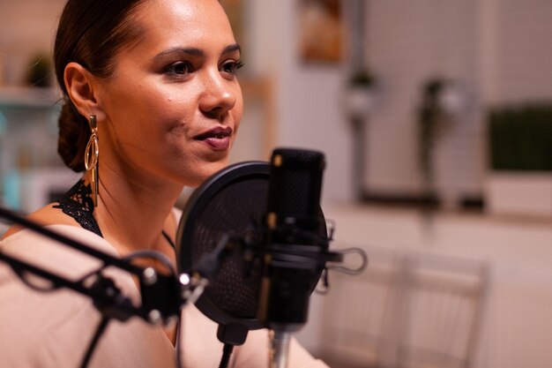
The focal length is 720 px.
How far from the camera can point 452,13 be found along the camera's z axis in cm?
373

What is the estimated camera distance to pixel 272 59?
14.0ft

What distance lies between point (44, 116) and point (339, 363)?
7.40ft

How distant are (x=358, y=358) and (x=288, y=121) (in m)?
1.40

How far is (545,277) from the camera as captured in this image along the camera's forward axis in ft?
9.47

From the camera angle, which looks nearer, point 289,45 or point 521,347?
point 521,347

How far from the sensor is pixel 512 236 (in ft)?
10.4

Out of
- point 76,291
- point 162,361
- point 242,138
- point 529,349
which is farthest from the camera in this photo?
point 242,138

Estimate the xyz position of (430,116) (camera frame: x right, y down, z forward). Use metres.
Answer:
(0.78, -0.34, 3.66)

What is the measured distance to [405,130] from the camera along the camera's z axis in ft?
13.3

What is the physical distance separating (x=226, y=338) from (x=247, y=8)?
3.84 metres

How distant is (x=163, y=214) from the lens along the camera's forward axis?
98cm

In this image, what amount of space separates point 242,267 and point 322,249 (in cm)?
11

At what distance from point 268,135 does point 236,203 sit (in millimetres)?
3490

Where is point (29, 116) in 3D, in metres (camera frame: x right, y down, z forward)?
(-1.47, -0.41, 4.32)

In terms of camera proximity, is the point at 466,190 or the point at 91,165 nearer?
the point at 91,165

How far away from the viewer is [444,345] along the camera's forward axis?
3.26m

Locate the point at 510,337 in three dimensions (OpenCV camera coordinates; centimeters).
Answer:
(96, 62, 295)

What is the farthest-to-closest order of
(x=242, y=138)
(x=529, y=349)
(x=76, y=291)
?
1. (x=242, y=138)
2. (x=529, y=349)
3. (x=76, y=291)

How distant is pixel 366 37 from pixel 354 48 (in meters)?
0.10

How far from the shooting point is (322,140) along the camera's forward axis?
431 cm

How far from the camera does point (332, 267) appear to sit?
26.8 inches

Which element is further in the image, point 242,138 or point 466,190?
point 242,138
